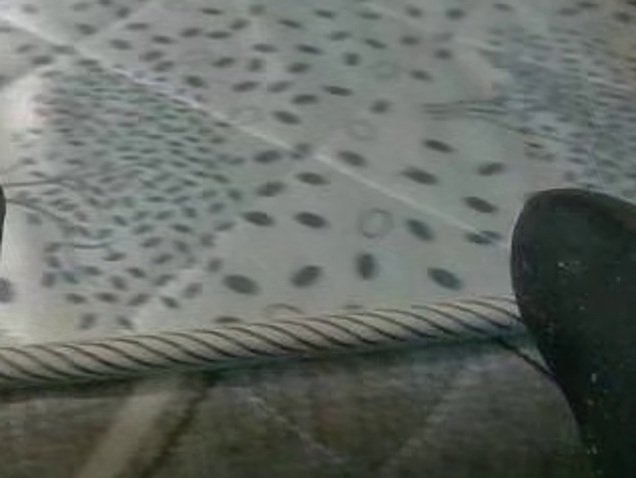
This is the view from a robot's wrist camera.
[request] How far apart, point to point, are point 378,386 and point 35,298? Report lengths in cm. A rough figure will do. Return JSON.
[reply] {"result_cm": 9}
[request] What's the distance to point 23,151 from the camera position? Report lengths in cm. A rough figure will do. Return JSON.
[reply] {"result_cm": 24}
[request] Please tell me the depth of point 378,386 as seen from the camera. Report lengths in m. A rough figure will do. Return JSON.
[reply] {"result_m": 0.20}
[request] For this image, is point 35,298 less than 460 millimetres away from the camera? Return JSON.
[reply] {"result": true}
